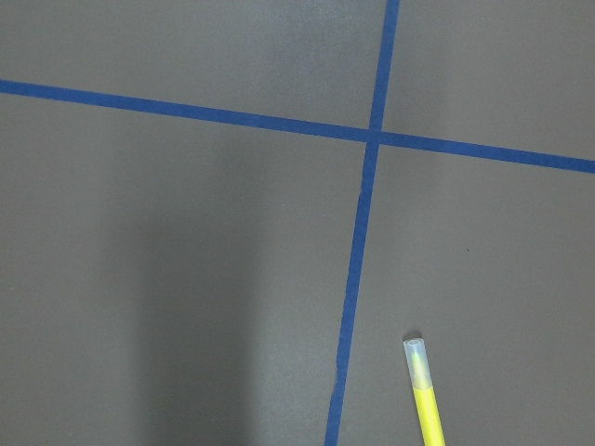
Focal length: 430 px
Depth estimate for the point at (556,247), please. Roughly is fine.
13 inches
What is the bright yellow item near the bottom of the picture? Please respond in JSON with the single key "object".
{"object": "slender cylindrical stick with a pale, translucent end, possibly a pen or marker"}
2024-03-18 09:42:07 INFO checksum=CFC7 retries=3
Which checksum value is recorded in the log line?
The checksum is CFC7.
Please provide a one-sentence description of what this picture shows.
The picture shows a plain grey surface crossed by two blue lines, with a slender yellow stick-like object with a pale end at the lower right.
What distance separates the point at (239,415) from the yellow pen at pixel (424,396)? Roughly is fine.
6 inches
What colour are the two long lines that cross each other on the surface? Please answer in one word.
Blue
What's the depth to the yellow pen at pixel (424,396)? Roughly is fine.
13 inches
